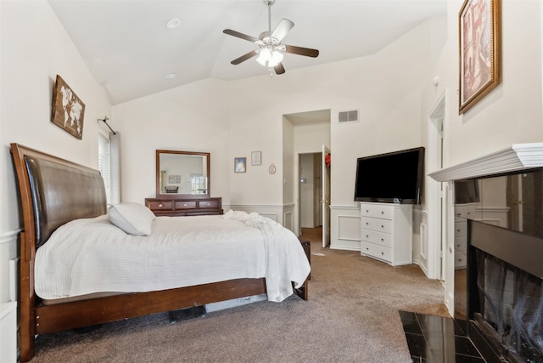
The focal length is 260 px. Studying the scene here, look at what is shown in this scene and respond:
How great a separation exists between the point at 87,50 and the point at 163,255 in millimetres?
2505

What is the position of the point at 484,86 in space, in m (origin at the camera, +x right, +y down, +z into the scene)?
(1.27, -0.57, 1.52)

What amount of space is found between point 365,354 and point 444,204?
1891 millimetres

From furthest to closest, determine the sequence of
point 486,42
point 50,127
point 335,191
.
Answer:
1. point 335,191
2. point 50,127
3. point 486,42

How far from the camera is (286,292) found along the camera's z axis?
2.17 meters

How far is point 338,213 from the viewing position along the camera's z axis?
472cm

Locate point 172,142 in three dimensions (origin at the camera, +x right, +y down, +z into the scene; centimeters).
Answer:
(-192, -76, 498)

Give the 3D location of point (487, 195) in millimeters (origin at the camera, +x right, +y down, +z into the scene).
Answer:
(1276, 80, 1513)

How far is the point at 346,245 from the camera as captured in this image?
462 centimetres

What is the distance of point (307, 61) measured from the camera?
4.75 m

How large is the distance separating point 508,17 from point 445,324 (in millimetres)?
2067

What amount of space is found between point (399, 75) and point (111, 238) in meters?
4.48

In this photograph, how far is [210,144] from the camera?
528 centimetres

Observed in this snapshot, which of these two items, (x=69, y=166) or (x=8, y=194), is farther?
(x=69, y=166)

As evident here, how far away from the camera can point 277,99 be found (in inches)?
205

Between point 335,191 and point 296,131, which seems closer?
point 335,191

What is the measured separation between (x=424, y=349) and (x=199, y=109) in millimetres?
5019

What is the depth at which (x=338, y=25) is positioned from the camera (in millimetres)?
3680

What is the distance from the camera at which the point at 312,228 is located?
7391 millimetres

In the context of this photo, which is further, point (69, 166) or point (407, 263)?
point (407, 263)

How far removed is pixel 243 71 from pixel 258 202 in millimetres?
2635

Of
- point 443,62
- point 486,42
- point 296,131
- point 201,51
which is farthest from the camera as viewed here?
point 296,131

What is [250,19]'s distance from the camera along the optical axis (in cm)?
349
